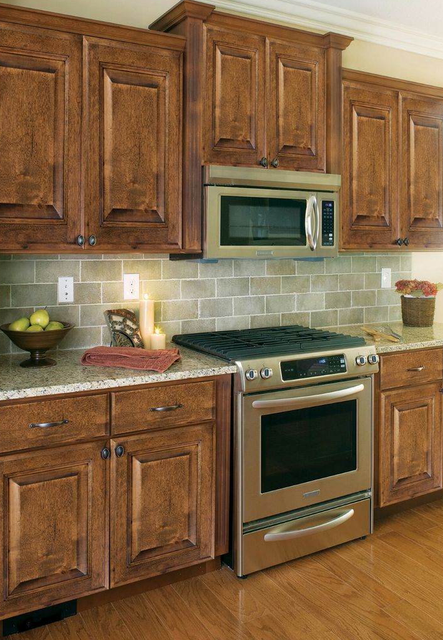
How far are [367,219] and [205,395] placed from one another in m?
1.46

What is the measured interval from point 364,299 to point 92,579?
2.32m

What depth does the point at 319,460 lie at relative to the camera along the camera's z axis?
272cm

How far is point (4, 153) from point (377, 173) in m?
1.96

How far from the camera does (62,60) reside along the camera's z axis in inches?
90.2

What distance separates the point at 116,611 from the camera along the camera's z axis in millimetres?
2305

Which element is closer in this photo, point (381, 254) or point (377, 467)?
point (377, 467)

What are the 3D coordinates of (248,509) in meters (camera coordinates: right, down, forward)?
(0.11, 0.81, 2.51)

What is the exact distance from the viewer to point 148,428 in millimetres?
2292

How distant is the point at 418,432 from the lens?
10.2 ft

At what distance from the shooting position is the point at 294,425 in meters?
2.62

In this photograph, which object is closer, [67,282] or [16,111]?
[16,111]

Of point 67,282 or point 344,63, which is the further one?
point 344,63

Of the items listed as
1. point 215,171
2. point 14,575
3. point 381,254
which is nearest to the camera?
point 14,575

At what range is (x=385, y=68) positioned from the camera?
12.0ft

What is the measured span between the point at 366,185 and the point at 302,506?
67.5 inches

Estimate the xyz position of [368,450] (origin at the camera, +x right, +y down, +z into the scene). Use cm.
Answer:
(72, 64, 287)

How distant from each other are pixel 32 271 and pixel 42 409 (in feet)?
2.64

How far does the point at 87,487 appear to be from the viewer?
2199 millimetres

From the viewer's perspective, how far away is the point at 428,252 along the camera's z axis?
12.3 feet

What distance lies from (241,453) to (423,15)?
9.01 feet

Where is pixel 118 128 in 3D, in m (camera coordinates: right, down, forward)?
(-0.43, -0.79, 2.43)

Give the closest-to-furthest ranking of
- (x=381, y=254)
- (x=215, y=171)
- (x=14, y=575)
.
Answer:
1. (x=14, y=575)
2. (x=215, y=171)
3. (x=381, y=254)
